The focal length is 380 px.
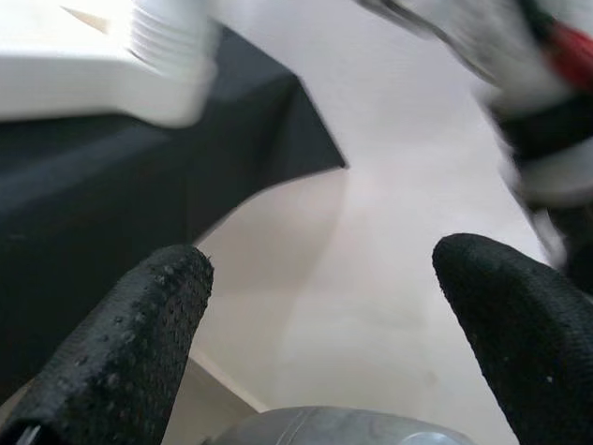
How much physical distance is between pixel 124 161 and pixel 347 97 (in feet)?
0.933

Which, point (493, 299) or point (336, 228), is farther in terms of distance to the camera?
point (336, 228)

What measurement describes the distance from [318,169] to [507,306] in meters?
0.401

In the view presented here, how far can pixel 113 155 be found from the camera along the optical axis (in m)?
0.227

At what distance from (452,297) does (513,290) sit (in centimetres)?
2.2

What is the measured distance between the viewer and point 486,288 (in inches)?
3.16

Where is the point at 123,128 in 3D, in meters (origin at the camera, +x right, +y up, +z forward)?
(-0.109, 0.059, 0.241)

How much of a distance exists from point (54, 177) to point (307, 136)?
28.5 cm

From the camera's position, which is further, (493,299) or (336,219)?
(336,219)

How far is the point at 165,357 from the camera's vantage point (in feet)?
0.237

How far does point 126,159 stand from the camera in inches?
9.15

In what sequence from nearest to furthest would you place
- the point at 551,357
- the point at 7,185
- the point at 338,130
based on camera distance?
the point at 551,357, the point at 7,185, the point at 338,130

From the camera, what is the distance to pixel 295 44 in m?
0.431

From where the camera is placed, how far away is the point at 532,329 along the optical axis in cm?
6.7

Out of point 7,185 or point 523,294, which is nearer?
point 523,294

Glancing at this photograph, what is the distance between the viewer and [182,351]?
0.082 m

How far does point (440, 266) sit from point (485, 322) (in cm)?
2.1

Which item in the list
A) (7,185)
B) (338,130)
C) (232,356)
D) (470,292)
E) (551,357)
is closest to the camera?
(551,357)

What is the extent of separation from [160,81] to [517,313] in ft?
0.785

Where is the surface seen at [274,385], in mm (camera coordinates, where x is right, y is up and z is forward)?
(-51, -371, 869)

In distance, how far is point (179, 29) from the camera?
0.230 meters

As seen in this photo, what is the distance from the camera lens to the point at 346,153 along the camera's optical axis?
0.476 metres

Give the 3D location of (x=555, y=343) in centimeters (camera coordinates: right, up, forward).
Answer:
(4.3, -2.0, 6.2)
